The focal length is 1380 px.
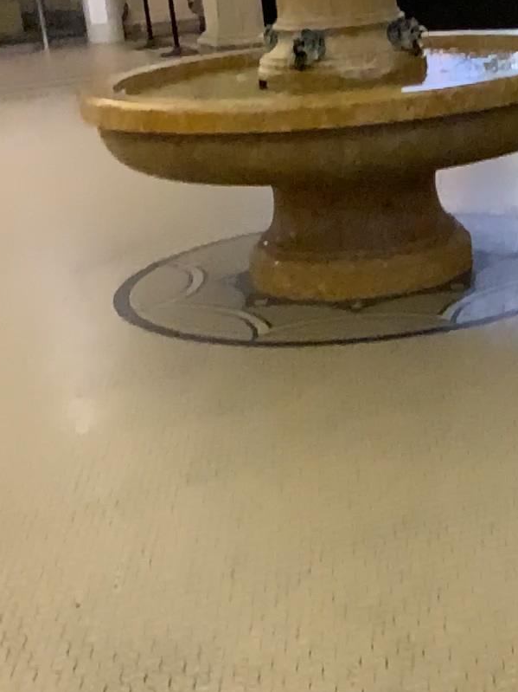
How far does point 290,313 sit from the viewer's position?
15.2ft

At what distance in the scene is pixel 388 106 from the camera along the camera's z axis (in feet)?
15.1

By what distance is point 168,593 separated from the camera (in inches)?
119

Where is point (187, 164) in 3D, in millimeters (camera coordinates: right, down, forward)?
(-229, -590, 4637)

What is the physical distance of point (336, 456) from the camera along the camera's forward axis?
363 centimetres

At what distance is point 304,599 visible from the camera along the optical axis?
2.90 m

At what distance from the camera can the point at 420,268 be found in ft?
15.7

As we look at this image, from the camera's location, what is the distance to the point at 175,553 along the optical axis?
10.5 feet

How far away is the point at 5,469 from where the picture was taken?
12.6ft

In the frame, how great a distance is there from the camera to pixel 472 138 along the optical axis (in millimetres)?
4676
